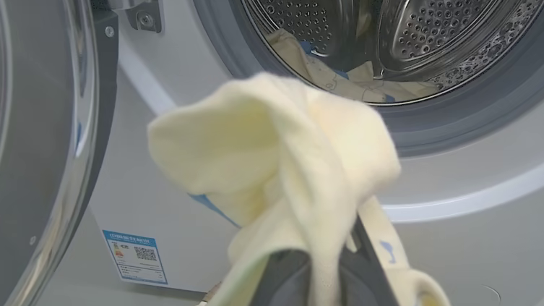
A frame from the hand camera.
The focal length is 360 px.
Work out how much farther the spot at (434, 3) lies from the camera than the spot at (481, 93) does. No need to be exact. ~26 cm
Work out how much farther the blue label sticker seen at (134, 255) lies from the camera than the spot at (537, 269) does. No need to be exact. ~10 cm
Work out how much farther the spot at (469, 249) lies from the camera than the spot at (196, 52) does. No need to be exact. ~8 cm
